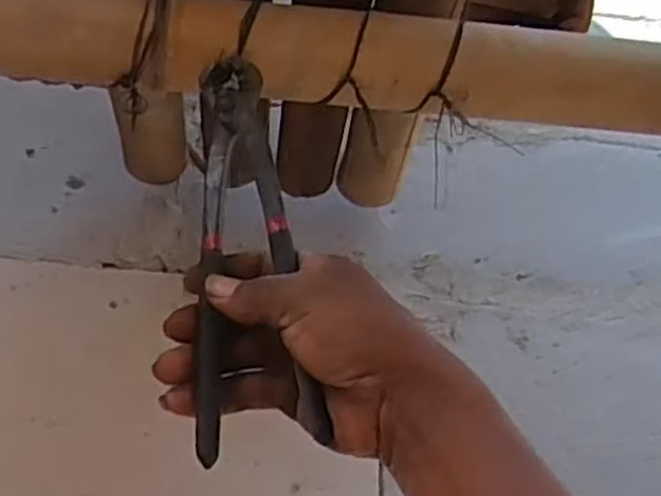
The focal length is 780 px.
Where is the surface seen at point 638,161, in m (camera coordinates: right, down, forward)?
(0.327, -0.092, 0.822)

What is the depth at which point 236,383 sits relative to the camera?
0.40 m

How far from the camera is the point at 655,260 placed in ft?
2.48

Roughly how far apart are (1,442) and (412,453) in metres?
0.41

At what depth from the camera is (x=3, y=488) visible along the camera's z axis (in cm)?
58.7

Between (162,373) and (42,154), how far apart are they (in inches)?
17.49

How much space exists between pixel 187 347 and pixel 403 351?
112 mm

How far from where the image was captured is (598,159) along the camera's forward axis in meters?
0.81

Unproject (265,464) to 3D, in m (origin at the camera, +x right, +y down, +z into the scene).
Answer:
(-0.050, 0.168, 0.611)

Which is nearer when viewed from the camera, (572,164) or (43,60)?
(43,60)

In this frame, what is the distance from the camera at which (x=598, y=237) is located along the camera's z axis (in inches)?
30.26

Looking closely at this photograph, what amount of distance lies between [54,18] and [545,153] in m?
0.52

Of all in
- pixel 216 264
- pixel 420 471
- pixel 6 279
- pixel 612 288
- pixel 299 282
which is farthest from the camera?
pixel 612 288

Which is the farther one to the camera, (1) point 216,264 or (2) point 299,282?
(1) point 216,264

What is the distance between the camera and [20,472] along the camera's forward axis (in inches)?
23.37

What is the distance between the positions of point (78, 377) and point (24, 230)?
0.522 ft

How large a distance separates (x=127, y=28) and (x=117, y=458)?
328 millimetres

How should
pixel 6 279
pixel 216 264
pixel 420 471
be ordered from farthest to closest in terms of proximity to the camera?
pixel 6 279 → pixel 216 264 → pixel 420 471

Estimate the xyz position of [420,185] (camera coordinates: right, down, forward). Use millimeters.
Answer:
(87, -61, 754)

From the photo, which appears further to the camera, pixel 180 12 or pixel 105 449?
pixel 105 449

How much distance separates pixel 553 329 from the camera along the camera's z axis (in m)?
0.71

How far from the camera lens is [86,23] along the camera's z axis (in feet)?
1.51

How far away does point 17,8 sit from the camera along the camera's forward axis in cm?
45.8
